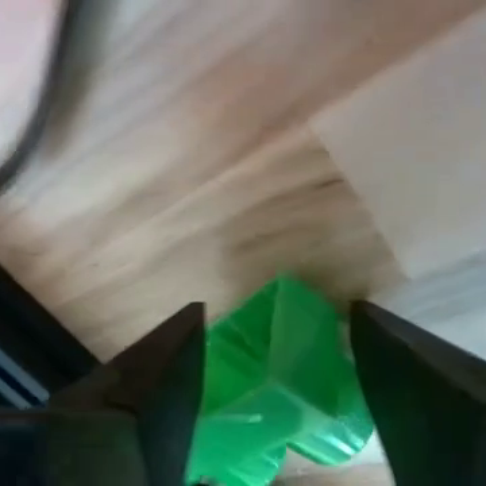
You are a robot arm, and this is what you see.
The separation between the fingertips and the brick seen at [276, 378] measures 3 centimeters.
